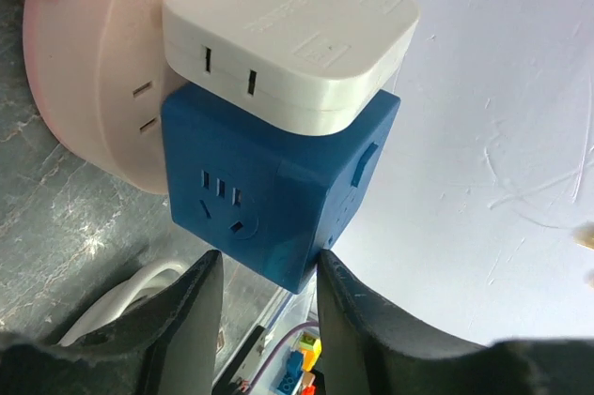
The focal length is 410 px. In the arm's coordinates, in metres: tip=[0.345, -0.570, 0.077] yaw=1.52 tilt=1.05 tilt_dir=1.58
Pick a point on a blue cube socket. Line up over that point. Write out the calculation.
Blue cube socket: at (261, 189)
Spot straight below the gripper: (126, 188)
Gap right in the picture ≈ -0.004 m
Gap up in the picture ≈ 0.038 m
Picture right, in the arm's axes = (cos(yaw), sin(yaw)) = (cos(1.52), sin(1.52)) = (0.051, 0.999)
Picture up, in the arm's axes = (-sin(yaw), cos(yaw)) = (-0.999, 0.051)
Move = gap right × picture right + gap up × picture up = -0.004 × (0.051, 0.999) + 0.038 × (-0.999, 0.051) = (-0.038, -0.002) m
Target = tip + move = (0.345, -0.570) + (-0.038, -0.002) = (0.307, -0.572) m
Distance to move = √((-0.038)² + (-0.002)²) = 0.038 m
Lined up already (within 0.02 m)? 0.038 ≥ 0.02, so no
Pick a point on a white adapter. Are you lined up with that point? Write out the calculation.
White adapter: at (289, 43)
Spot straight below the gripper: (126, 188)
Gap right in the picture ≈ 0.005 m
Gap up in the picture ≈ 0.079 m
Picture right, in the arm's axes = (cos(yaw), sin(yaw)) = (cos(1.52), sin(1.52)) = (0.051, 0.999)
Picture up, in the arm's axes = (-sin(yaw), cos(yaw)) = (-0.999, 0.051)
Move = gap right × picture right + gap up × picture up = 0.005 × (0.051, 0.999) + 0.079 × (-0.999, 0.051) = (-0.079, 0.009) m
Target = tip + move = (0.345, -0.570) + (-0.079, 0.009) = (0.266, -0.561) m
Distance to move = √((-0.079)² + 0.009²) = 0.080 m
Lined up (within 0.02 m)? 0.080 ≥ 0.02, so no
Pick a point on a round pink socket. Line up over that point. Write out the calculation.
Round pink socket: at (87, 81)
Spot straight below the gripper: (126, 188)
Gap right in the picture ≈ -0.019 m
Gap up in the picture ≈ 0.069 m
Picture right, in the arm's axes = (cos(yaw), sin(yaw)) = (cos(1.52), sin(1.52)) = (0.051, 0.999)
Picture up, in the arm's axes = (-sin(yaw), cos(yaw)) = (-0.999, 0.051)
Move = gap right × picture right + gap up × picture up = -0.019 × (0.051, 0.999) + 0.069 × (-0.999, 0.051) = (-0.070, -0.015) m
Target = tip + move = (0.345, -0.570) + (-0.070, -0.015) = (0.275, -0.585) m
Distance to move = √((-0.070)² + (-0.015)²) = 0.072 m
Lined up already (within 0.02 m)? 0.072 ≥ 0.02, so no
